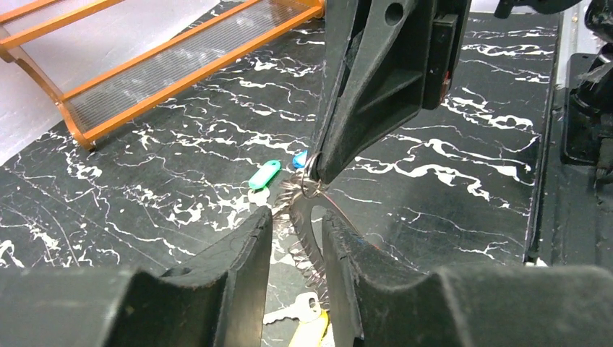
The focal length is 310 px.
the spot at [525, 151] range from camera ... 332 mm.
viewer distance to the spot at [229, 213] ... 350 mm.
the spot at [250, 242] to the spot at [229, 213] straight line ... 261 mm.
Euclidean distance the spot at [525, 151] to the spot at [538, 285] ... 372 mm.
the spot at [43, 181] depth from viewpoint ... 447 mm.
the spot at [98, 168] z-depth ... 443 mm.
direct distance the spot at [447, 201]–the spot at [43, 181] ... 537 mm.
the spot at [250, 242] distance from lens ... 98 mm.
